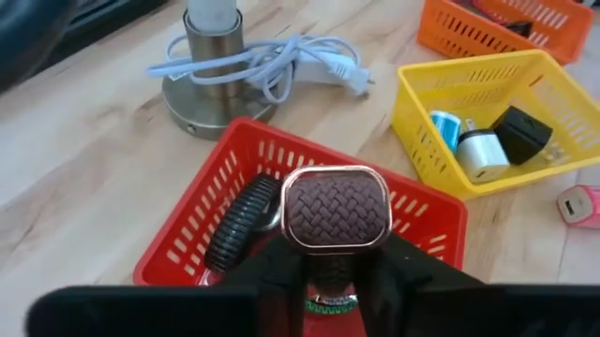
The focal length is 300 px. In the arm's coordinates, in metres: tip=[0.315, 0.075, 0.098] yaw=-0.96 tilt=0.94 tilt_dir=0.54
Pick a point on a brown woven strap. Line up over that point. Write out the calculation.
Brown woven strap: pixel (335, 208)
Where the gripper would land: (330, 224)
Offset right in the image ≈ -0.006 m
Offset up in the image ≈ -0.013 m (measured in the arm's xy plane; from this camera angle, the point appears above the landing spot)
Image right, in the arm's axes = (cos(yaw), sin(yaw)) = (cos(-0.96), sin(-0.96)) = (0.574, -0.819)
Image up, in the arm's axes = (-sin(yaw), cos(yaw)) = (0.819, 0.574)
Move = offset right × image right + offset up × image up = -0.006 × (0.574, -0.819) + (-0.013) × (0.819, 0.574) = (-0.014, -0.003) m
Goal = tip + move = (0.315, 0.075) + (-0.014, -0.003) = (0.301, 0.072) m
Length of the move = √((-0.014)² + (-0.003)²) = 0.014 m
Lined up before moving (within 0.02 m)? 0.014 < 0.02, so yes
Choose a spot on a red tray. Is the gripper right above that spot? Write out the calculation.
Red tray: pixel (187, 245)
Where the gripper would land: (330, 224)
Offset right in the image ≈ -0.068 m
Offset up in the image ≈ 0.015 m (measured in the arm's xy plane; from this camera angle, the point appears below the landing spot)
Image right, in the arm's axes = (cos(yaw), sin(yaw)) = (cos(-0.96), sin(-0.96)) = (0.574, -0.819)
Image up, in the arm's axes = (-sin(yaw), cos(yaw)) = (0.819, 0.574)
Move = offset right × image right + offset up × image up = -0.068 × (0.574, -0.819) + 0.015 × (0.819, 0.574) = (-0.027, 0.064) m
Goal = tip + move = (0.315, 0.075) + (-0.027, 0.064) = (0.288, 0.139) m
Length of the move = √((-0.027)² + 0.064²) = 0.069 m
Lined up (within 0.02 m)? 0.069 ≥ 0.02, so no
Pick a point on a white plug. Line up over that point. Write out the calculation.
White plug: pixel (483, 153)
Where the gripper would land: (330, 224)
Offset right in the image ≈ 0.139 m
Offset up in the image ≈ 0.098 m
Image right, in the arm's axes = (cos(yaw), sin(yaw)) = (cos(-0.96), sin(-0.96)) = (0.574, -0.819)
Image up, in the arm's axes = (-sin(yaw), cos(yaw)) = (0.819, 0.574)
Move = offset right × image right + offset up × image up = 0.139 × (0.574, -0.819) + 0.098 × (0.819, 0.574) = (0.160, -0.058) m
Goal = tip + move = (0.315, 0.075) + (0.160, -0.058) = (0.475, 0.017) m
Length of the move = √(0.160² + (-0.058)²) = 0.170 m
Lined up before moving (within 0.02 m)? 0.170 ≥ 0.02, so no
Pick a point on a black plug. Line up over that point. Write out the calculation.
Black plug: pixel (523, 131)
Where the gripper would land: (330, 224)
Offset right in the image ≈ 0.180 m
Offset up in the image ≈ 0.121 m
Image right, in the arm's axes = (cos(yaw), sin(yaw)) = (cos(-0.96), sin(-0.96)) = (0.574, -0.819)
Image up, in the arm's axes = (-sin(yaw), cos(yaw)) = (0.819, 0.574)
Move = offset right × image right + offset up × image up = 0.180 × (0.574, -0.819) + 0.121 × (0.819, 0.574) = (0.202, -0.078) m
Goal = tip + move = (0.315, 0.075) + (0.202, -0.078) = (0.517, -0.003) m
Length of the move = √(0.202² + (-0.078)²) = 0.217 m
Lined up before moving (within 0.02 m)? 0.217 ≥ 0.02, so no
